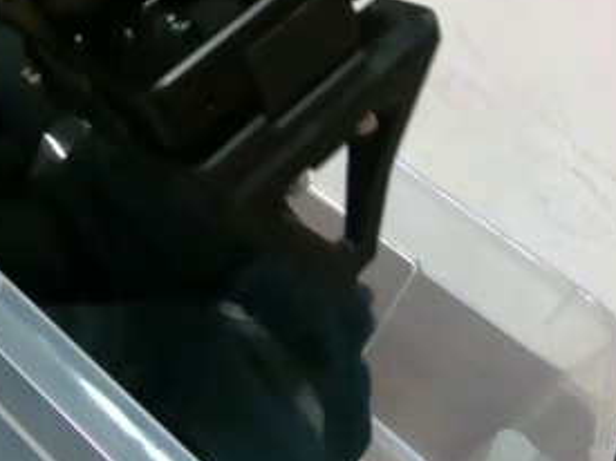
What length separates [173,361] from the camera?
285mm

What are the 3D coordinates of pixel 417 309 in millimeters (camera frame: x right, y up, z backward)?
(58, -43, -399)

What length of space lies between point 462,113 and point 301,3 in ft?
1.710

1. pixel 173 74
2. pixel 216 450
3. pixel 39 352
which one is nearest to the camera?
pixel 173 74

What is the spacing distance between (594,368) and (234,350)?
0.172m

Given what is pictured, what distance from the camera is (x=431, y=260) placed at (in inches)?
15.36

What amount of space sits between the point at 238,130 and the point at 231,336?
6.42 inches

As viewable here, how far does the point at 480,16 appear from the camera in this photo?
0.614m

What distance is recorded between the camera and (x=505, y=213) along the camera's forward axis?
0.658m

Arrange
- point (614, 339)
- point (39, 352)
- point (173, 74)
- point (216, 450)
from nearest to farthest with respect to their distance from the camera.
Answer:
1. point (173, 74)
2. point (39, 352)
3. point (216, 450)
4. point (614, 339)

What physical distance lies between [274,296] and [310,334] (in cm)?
2.2

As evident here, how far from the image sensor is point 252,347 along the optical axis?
0.293 m

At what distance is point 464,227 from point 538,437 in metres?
0.107

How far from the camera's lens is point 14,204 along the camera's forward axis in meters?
0.295

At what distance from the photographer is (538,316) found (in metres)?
0.376

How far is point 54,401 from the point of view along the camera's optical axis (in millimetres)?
160

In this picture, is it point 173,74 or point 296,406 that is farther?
point 296,406

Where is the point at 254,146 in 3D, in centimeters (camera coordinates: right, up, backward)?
(-1.1, 1.7, -14.3)

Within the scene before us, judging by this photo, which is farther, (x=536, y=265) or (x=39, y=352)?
(x=536, y=265)

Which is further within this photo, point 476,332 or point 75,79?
point 476,332

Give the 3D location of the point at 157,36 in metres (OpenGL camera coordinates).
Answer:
(-0.028, 0.036, -0.131)

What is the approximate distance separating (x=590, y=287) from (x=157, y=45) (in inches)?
23.29

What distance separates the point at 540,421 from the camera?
0.358 metres
